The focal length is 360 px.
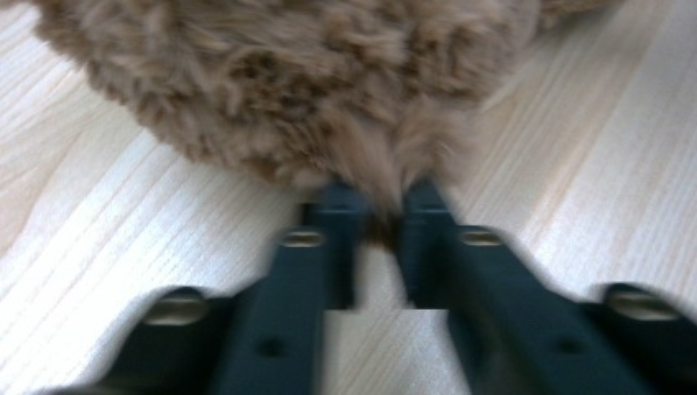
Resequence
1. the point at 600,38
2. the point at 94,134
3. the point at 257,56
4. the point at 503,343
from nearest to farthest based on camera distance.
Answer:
the point at 503,343, the point at 257,56, the point at 94,134, the point at 600,38

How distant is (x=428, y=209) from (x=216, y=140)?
61mm

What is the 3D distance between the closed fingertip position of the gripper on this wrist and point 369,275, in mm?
33

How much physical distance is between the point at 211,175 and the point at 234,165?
43mm

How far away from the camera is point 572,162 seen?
5.72 inches

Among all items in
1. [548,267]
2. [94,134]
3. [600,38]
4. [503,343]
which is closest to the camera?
[503,343]

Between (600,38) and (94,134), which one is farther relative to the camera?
(600,38)

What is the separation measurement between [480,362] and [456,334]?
11mm

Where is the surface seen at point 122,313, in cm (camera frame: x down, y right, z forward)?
(3.9, -7.7, 12.0)

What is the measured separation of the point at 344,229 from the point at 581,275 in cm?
9.5

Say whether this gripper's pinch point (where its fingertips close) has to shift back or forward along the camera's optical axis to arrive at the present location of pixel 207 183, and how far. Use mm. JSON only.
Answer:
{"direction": "forward", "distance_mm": 33}

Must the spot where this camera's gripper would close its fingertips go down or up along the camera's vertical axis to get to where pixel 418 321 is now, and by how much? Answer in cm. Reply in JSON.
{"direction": "down", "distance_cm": 4.6}

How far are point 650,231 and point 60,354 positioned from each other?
0.211 m

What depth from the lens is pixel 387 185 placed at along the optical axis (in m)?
0.095

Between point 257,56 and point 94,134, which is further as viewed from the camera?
point 94,134

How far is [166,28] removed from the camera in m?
0.084

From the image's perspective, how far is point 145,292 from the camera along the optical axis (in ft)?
0.404

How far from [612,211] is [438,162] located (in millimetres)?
84

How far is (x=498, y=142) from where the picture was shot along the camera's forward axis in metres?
0.149

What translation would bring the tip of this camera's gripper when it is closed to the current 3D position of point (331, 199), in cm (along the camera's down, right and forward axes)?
(0.5, -0.9, -1.8)

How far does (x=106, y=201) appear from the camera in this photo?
0.137 meters

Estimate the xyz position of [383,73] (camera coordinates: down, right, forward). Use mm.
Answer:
(-32, 9, 92)

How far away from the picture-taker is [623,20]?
181 mm

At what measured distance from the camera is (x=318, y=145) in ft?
0.316

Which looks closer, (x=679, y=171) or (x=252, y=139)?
(x=252, y=139)

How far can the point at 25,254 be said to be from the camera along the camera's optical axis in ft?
0.423

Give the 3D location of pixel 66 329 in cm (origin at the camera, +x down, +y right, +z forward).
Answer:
(4.4, -9.4, 11.8)
